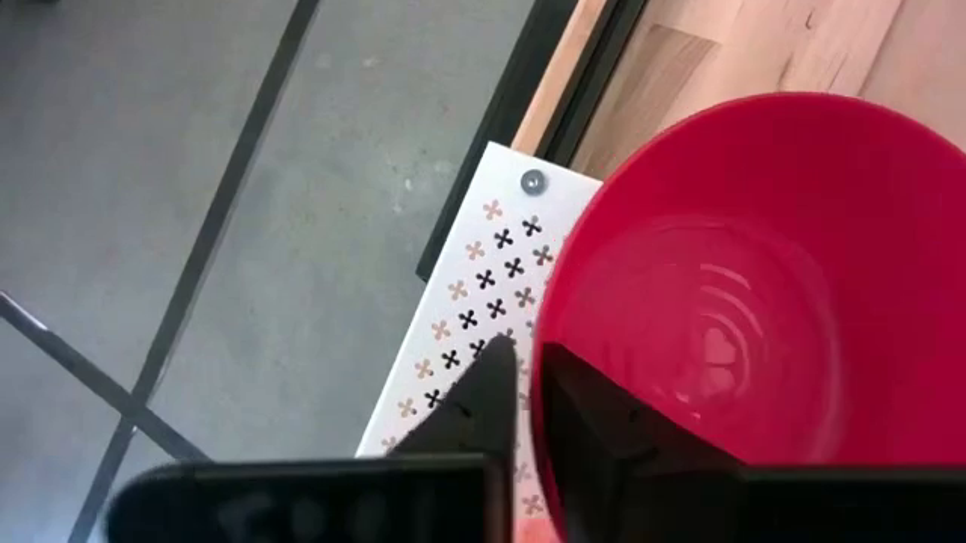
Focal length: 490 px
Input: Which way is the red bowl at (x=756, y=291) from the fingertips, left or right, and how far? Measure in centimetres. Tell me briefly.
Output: Something like 6.6 centimeters to the right.
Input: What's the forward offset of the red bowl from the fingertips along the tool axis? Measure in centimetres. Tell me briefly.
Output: 3.2 centimeters forward.
